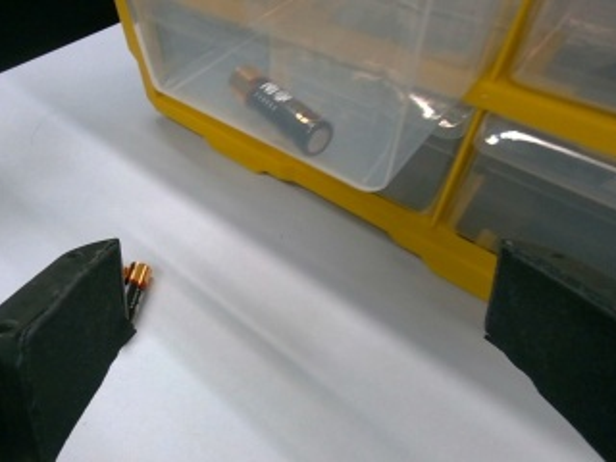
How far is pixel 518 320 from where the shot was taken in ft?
0.30

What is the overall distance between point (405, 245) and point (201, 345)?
0.14m

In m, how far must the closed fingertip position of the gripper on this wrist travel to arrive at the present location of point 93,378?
0.06

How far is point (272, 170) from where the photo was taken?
30.1 cm

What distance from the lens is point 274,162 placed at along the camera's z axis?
0.29m

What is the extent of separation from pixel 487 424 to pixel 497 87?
0.15 m

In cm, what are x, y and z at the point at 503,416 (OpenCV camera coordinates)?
(9.3, 8.9, 20.8)

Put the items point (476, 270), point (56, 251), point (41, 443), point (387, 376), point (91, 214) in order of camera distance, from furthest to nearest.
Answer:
point (91, 214), point (56, 251), point (476, 270), point (387, 376), point (41, 443)

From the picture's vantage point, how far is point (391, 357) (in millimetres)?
226

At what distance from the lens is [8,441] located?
0.195 feet

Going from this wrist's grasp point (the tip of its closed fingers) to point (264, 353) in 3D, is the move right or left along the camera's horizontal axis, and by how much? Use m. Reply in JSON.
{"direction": "left", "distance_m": 0.022}

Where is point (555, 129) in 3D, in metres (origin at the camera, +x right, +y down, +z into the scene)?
(0.099, -0.041, 0.178)

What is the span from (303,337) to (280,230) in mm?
80

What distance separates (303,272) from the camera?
0.26 metres

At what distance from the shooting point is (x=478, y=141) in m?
0.20

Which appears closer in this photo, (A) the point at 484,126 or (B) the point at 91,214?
(A) the point at 484,126

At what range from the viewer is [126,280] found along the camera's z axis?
23.9 cm

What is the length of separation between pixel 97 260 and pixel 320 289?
18.1 cm

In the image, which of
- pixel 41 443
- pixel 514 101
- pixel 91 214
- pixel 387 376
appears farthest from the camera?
pixel 91 214

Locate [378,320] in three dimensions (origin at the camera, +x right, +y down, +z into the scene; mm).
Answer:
(39, 50, 239)

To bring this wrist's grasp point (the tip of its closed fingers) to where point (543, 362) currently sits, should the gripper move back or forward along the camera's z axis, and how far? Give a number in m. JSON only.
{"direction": "back", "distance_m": 0.028}

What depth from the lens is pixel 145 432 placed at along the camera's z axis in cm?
19.4

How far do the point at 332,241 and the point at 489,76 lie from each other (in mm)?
133

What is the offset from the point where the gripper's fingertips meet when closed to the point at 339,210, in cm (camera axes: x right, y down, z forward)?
(2.3, -2.0, 18.1)

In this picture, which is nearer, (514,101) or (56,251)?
(514,101)

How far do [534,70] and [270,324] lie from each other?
172mm

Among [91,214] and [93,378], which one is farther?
[91,214]
